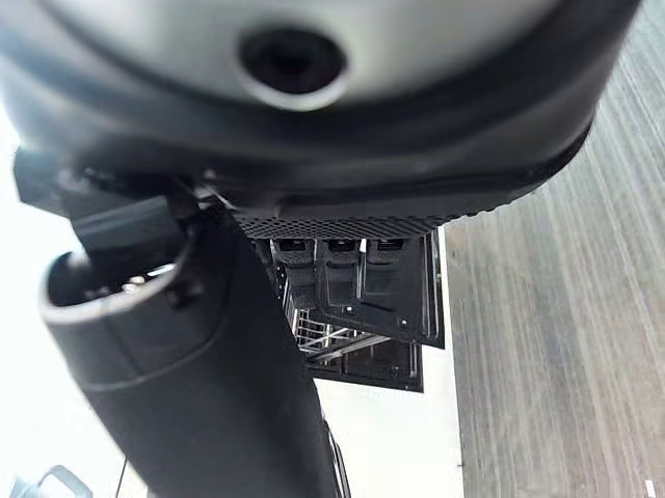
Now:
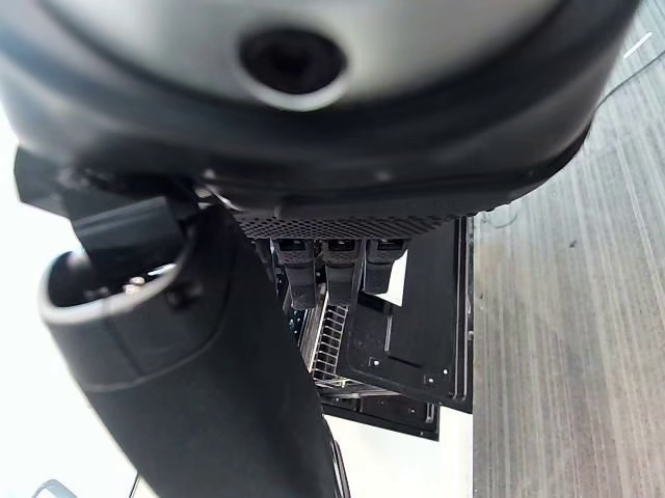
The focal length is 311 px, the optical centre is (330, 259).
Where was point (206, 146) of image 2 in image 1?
on the gripper
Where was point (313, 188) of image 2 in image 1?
on the gripper
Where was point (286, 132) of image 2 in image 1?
on the gripper
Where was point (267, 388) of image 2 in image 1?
on the gripper
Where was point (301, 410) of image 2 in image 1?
on the gripper
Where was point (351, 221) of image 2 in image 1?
on the gripper
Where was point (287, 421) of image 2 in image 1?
on the gripper
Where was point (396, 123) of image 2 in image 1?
on the gripper
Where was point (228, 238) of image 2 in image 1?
on the gripper
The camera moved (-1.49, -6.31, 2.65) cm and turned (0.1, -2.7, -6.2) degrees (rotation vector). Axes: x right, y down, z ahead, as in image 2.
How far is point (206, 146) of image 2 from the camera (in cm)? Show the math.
Match in image 1: it moves with the camera, so can't triangulate
Depth ≈ 5.0 cm
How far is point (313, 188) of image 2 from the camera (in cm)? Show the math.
Match in image 1: it moves with the camera, so can't triangulate
Depth ≈ 5.9 cm
